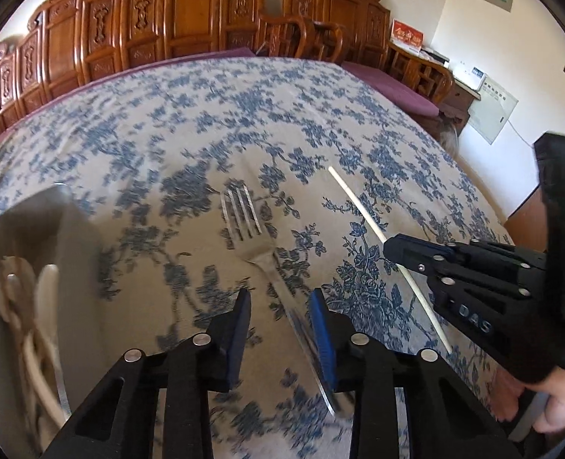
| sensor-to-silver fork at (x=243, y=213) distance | 18.5 centimeters. |
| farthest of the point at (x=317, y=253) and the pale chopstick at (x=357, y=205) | The pale chopstick at (x=357, y=205). |
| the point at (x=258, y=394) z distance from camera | 11.1 centimeters. |
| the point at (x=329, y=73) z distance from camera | 47.1 centimeters. |
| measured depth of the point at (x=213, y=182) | 20.0 centimeters. |
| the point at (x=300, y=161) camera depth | 23.5 centimeters. |
